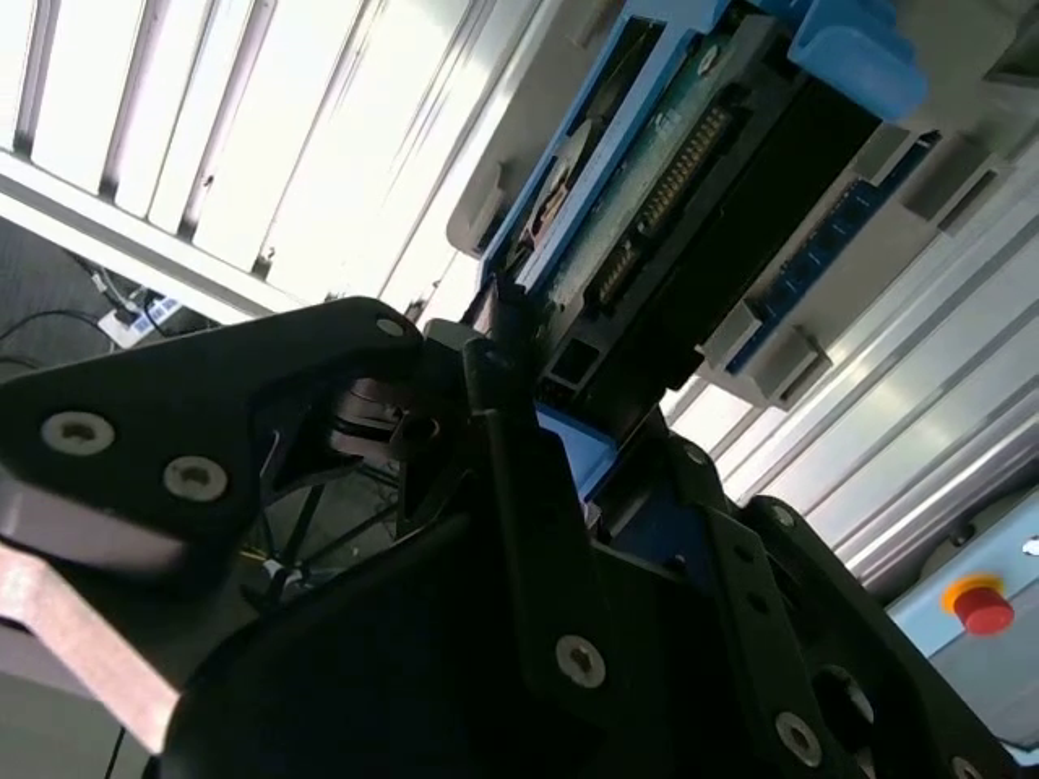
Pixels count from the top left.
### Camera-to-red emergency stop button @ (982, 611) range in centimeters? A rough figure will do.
Roughly 38 cm

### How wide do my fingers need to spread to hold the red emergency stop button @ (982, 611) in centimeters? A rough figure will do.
Roughly 3 cm

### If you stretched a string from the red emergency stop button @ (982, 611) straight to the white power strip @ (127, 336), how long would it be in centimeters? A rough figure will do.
Roughly 141 cm

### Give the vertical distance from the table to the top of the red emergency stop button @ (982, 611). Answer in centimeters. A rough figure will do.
Roughly 6 cm

